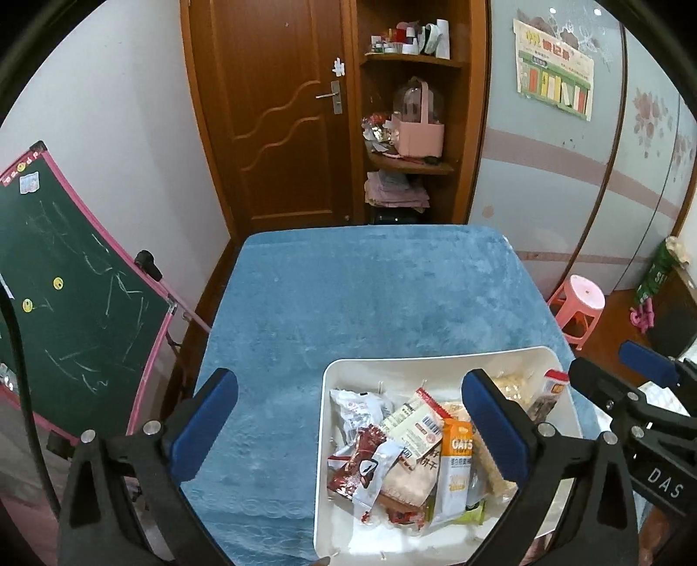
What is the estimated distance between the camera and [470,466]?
0.241 metres

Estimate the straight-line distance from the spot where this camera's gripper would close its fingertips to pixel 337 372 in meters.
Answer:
0.191

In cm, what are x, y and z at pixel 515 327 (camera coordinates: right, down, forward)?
(30.9, 5.9, 41.9)

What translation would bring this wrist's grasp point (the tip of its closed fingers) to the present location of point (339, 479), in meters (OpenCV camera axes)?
(-0.008, 0.160, 0.104)

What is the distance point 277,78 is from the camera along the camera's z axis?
39.72 inches

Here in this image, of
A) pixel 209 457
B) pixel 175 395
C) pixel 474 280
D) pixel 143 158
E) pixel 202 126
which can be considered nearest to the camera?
pixel 209 457

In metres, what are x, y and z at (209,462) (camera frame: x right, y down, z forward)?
(-0.191, 0.234, 0.285)

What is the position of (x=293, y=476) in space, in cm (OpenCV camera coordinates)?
(-6.7, 23.1, 28.0)

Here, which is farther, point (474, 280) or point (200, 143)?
point (200, 143)

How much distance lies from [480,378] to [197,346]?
1.422 meters

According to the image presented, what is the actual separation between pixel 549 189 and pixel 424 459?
111.5 cm

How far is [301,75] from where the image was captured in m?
1.008

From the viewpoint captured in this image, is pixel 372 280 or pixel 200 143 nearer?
pixel 372 280

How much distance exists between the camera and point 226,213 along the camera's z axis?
158.5cm

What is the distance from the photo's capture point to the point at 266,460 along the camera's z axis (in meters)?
0.294

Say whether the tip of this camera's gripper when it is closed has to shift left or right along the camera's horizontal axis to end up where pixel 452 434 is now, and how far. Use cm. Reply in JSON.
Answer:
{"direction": "right", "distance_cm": 11.2}

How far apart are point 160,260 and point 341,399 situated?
1112 millimetres

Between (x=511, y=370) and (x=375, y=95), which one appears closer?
(x=511, y=370)

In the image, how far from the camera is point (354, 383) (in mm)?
330

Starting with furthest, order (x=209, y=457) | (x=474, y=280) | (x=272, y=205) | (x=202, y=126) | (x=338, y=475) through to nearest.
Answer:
1. (x=272, y=205)
2. (x=202, y=126)
3. (x=474, y=280)
4. (x=209, y=457)
5. (x=338, y=475)

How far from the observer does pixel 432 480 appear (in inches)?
8.94

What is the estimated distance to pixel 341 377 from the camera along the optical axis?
32.0cm

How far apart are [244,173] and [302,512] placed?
1.631 m

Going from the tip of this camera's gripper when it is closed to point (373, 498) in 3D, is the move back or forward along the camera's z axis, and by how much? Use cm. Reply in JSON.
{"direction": "forward", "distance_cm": 8.1}

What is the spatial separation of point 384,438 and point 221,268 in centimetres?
157.5

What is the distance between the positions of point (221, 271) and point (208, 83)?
1160mm

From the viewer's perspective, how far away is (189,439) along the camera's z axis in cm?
6.4
